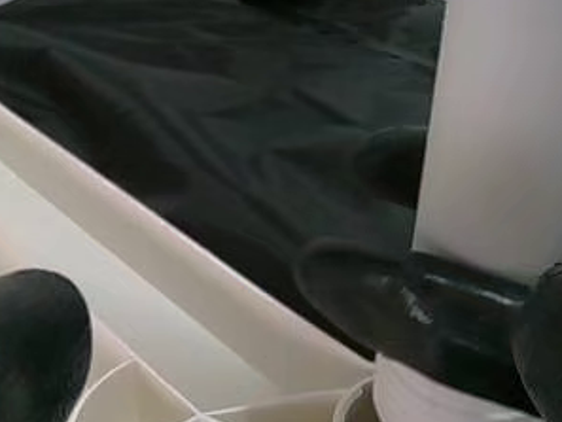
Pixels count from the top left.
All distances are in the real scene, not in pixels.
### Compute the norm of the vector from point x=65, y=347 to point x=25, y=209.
roughly 294 mm

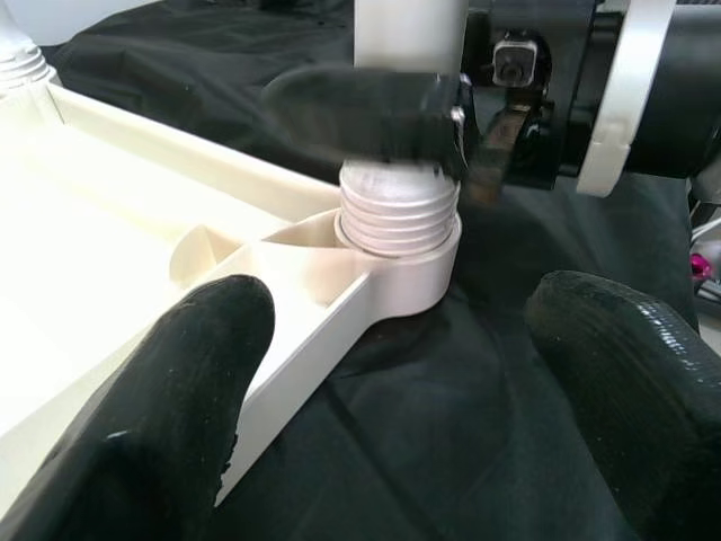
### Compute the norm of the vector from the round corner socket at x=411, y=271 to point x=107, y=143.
roughly 239 mm

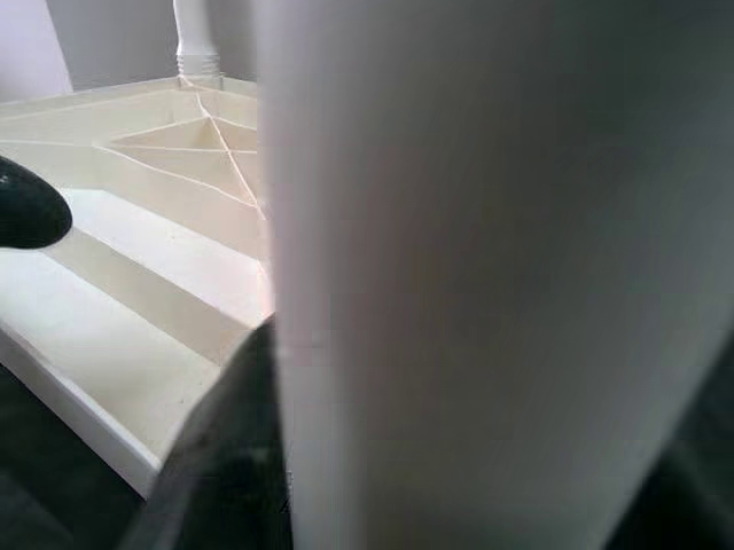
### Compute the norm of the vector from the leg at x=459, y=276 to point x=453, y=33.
roughly 23 mm

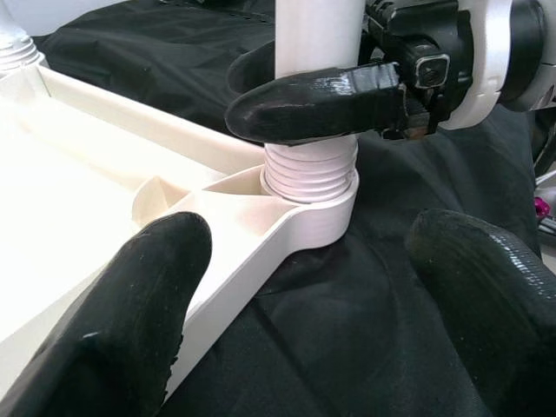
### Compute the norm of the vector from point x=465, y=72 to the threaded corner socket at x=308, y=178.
roughly 87 mm

